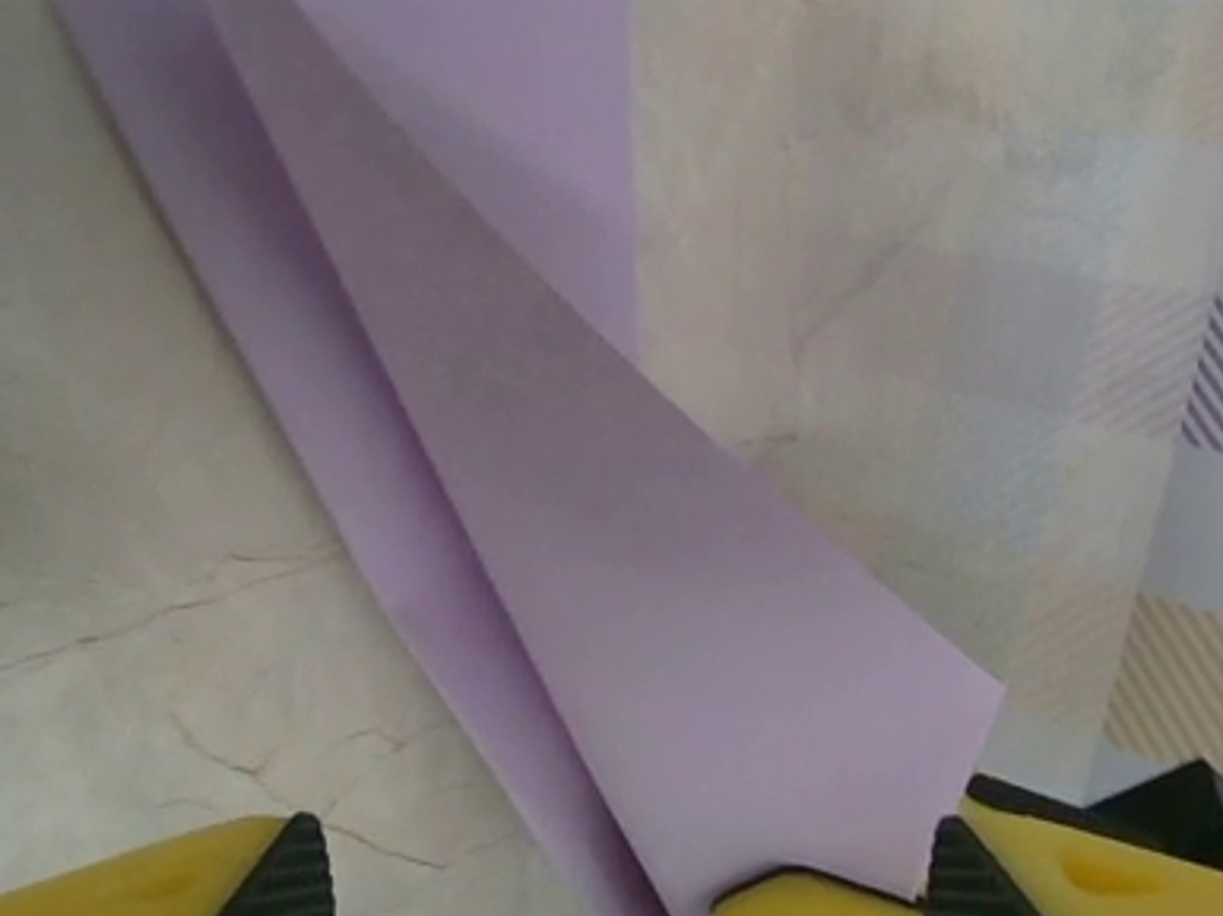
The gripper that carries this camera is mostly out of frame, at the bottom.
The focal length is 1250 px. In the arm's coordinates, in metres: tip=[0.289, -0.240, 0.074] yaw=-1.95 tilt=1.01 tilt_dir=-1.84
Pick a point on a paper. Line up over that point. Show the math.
Paper: at (391, 175)
Going straight down, the gripper lands at: (131, 663)
Error right in the picture ~ 0.028 m
Error up in the picture ~ 0.044 m
Picture right, in the arm's axes = (cos(yaw), sin(yaw)) = (cos(-1.95), sin(-1.95)) = (-0.370, -0.929)
Picture up, in the arm's axes = (-sin(yaw), cos(yaw)) = (0.929, -0.370)
Move = error right * picture right + error up * picture up = 0.028 * (-0.370, -0.929) + 0.044 * (0.929, -0.370) = (0.031, -0.042) m
Target = tip + move = (0.289, -0.240) + (0.031, -0.042) = (0.320, -0.282) m
Distance to move = sqrt(0.031**2 + (-0.042)**2) = 0.052 m
Lined up to begin with (within 0.02 m)? 0.052 >= 0.02, so no
